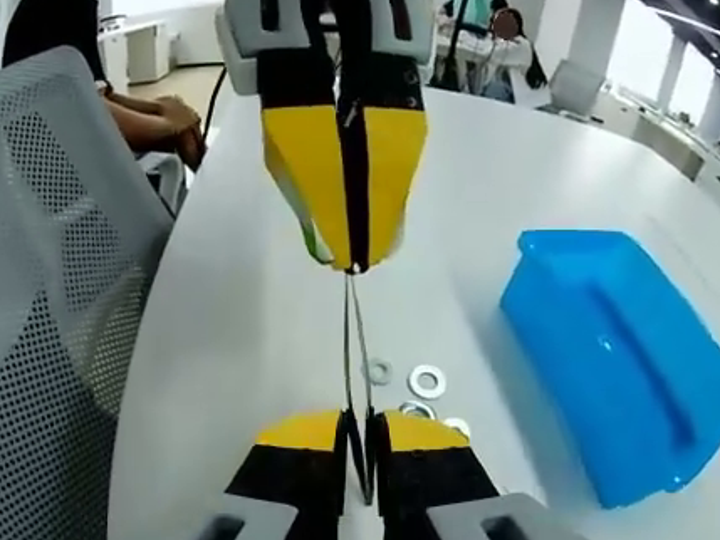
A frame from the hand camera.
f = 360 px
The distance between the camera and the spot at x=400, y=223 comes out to 4.0 in.
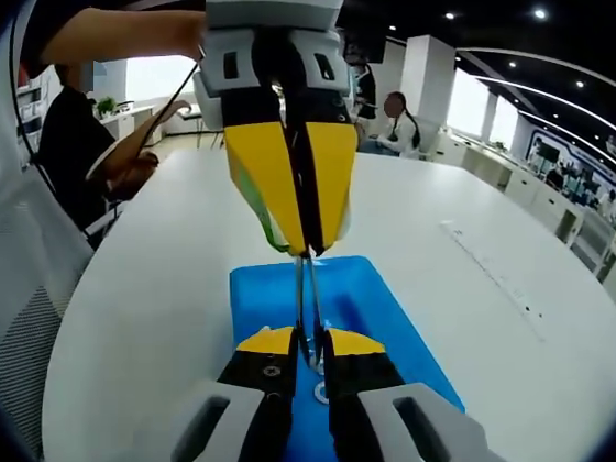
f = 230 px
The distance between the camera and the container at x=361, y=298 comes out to 8.1 in.
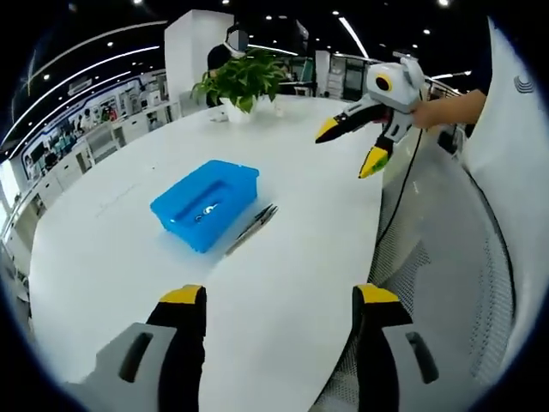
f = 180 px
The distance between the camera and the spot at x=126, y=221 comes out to 11.2 in.
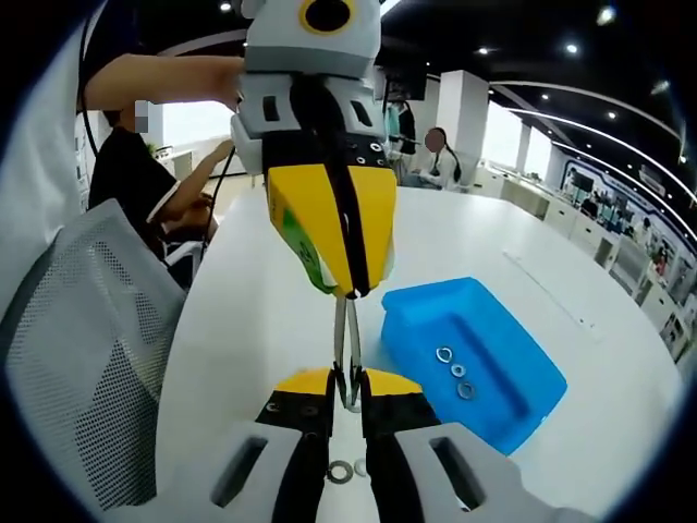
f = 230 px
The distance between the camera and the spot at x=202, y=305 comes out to 9.0 in.
